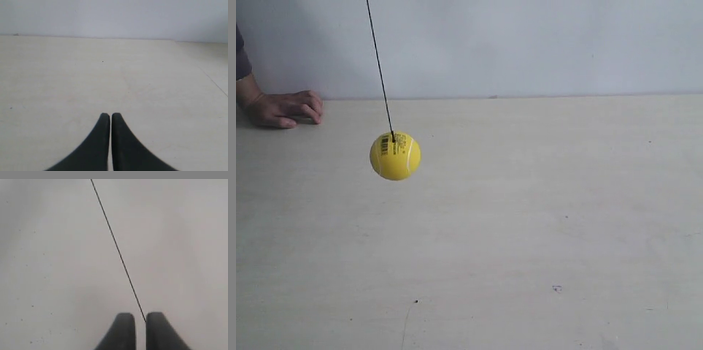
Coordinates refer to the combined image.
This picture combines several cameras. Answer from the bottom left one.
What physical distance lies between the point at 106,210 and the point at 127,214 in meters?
0.048

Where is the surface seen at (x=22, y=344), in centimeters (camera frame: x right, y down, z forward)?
(-17.9, 15.7, 68.8)

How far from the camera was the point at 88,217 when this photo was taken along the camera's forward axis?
2.372 feet

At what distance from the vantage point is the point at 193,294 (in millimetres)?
821

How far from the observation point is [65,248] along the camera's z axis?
27.96 inches

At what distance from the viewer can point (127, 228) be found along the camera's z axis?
2.466 feet

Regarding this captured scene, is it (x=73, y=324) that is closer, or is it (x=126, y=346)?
(x=126, y=346)

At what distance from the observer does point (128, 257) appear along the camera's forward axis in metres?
0.756

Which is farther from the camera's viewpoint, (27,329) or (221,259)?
(221,259)

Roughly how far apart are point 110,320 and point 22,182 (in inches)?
13.33

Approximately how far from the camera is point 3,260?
67.3cm

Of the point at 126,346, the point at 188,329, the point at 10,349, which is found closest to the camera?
the point at 126,346

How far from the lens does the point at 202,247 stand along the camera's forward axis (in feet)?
2.684

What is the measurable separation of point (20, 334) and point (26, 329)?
0.044ft

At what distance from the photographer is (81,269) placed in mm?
723

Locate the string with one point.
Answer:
(103, 211)

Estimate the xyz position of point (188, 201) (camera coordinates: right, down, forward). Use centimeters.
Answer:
(17.8, -15.2, 79.5)

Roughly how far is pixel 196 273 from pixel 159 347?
0.755 meters
